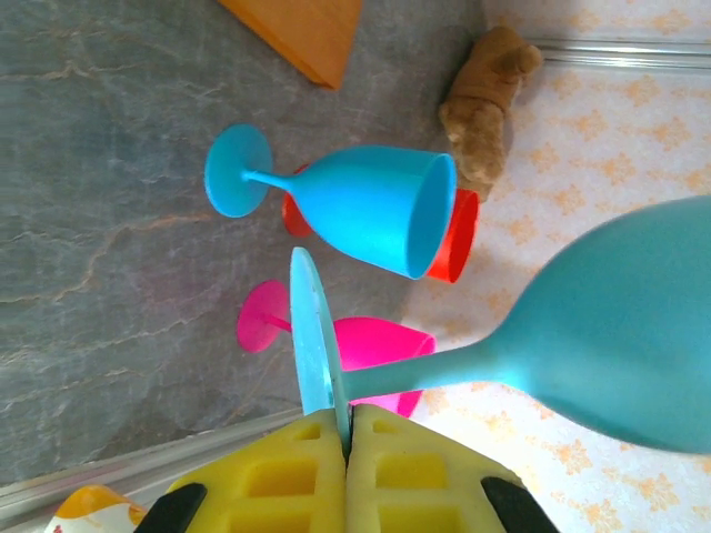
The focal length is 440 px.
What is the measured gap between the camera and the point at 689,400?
87mm

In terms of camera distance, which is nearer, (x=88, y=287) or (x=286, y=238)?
(x=88, y=287)

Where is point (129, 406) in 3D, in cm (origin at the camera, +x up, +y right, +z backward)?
(-10.3, -16.3, -32.1)

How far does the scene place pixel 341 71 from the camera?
15.86 inches

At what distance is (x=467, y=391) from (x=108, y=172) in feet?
2.390

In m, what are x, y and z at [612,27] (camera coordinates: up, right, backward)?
(0.406, 0.443, -0.731)

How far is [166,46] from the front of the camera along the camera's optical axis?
0.269 metres

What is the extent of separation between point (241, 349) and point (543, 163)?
66.9 centimetres

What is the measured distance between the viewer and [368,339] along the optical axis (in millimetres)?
361

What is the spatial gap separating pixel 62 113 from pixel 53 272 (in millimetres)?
88

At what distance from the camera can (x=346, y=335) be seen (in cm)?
37.1

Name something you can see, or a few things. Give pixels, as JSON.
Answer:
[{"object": "blue glass", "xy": [367, 205]}]

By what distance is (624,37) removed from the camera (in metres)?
0.740

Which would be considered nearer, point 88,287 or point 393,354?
point 88,287

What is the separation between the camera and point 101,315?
28.1 centimetres

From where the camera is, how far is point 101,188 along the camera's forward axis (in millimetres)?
258

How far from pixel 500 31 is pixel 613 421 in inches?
30.73

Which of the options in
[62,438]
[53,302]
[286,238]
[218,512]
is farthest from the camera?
[286,238]
